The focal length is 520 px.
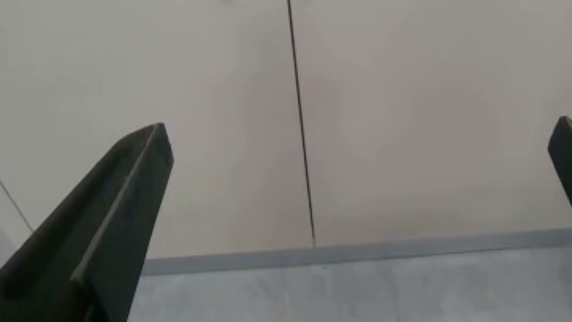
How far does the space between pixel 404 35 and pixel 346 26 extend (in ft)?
0.214

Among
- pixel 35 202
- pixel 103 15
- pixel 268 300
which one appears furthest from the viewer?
pixel 268 300

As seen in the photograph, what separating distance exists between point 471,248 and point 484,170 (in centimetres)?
23.1

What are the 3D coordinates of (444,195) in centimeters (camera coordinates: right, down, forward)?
(22.5, 4.9, 72.5)

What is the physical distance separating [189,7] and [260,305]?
499 millimetres

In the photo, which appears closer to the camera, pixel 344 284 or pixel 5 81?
pixel 5 81

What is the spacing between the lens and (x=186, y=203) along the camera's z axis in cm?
71.7

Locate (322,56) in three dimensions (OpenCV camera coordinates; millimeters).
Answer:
(40, -115, 570)

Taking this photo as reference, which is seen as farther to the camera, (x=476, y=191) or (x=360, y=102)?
(x=476, y=191)

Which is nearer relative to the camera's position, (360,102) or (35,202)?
(360,102)

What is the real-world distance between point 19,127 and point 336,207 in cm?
40.6

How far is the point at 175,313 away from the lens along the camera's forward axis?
2.775ft

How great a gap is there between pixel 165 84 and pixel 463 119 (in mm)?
357

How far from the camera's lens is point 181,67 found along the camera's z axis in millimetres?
575

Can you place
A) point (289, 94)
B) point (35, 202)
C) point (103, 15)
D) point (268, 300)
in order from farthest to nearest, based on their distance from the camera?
point (268, 300), point (35, 202), point (289, 94), point (103, 15)

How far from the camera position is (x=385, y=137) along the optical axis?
64.9 cm

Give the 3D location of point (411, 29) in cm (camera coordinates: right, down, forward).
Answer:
(13.4, -14.1, 54.9)

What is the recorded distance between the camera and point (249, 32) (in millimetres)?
549

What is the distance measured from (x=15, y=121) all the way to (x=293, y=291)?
1.565 feet

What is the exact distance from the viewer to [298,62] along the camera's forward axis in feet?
1.883

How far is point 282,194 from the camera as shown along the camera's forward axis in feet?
2.337

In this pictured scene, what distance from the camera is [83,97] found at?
0.597 m

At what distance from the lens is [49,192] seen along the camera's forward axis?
0.691 meters
